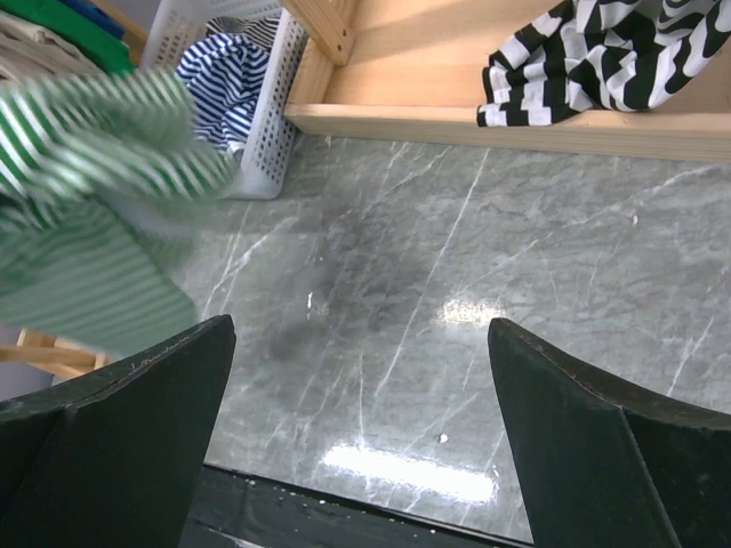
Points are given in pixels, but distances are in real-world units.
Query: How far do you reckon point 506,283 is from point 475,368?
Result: 0.086 meters
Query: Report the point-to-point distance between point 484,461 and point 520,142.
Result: 0.305 meters
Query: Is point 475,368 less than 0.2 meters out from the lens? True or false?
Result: false
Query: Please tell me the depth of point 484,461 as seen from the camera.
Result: 0.402 meters
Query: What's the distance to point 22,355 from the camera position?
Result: 0.615 meters
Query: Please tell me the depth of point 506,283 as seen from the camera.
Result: 0.431 meters
